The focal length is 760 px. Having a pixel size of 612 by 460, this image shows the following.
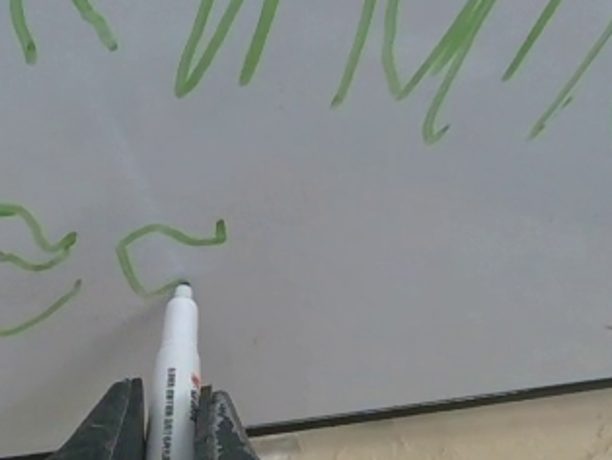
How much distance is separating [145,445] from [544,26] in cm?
11.5

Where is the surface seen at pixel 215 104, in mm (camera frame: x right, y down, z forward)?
(-18, -24, 149)

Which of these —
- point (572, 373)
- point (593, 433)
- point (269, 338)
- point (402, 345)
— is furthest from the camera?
point (593, 433)

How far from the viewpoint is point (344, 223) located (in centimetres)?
18.4

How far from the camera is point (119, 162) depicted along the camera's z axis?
0.493 ft

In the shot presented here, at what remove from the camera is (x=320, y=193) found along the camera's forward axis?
175mm

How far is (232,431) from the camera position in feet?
0.36

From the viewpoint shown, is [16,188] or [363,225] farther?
[363,225]

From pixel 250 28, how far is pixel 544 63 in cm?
6.7

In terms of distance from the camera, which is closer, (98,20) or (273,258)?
(98,20)

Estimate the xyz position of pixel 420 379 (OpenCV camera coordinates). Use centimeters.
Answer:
(3.6, 4.8, 24.5)

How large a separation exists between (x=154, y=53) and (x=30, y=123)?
27 millimetres

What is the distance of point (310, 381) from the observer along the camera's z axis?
0.23m

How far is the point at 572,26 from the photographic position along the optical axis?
165 mm

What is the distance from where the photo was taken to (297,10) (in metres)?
0.14

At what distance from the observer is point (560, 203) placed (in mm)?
205

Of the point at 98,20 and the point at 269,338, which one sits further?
the point at 269,338

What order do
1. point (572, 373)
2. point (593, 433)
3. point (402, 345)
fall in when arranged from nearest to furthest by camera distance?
point (402, 345), point (572, 373), point (593, 433)

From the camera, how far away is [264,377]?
0.22 m

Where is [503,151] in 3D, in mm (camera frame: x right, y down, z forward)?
(45, -18, 184)

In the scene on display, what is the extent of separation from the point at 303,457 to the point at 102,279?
0.408ft

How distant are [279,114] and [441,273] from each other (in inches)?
3.04

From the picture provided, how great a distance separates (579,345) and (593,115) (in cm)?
10.1
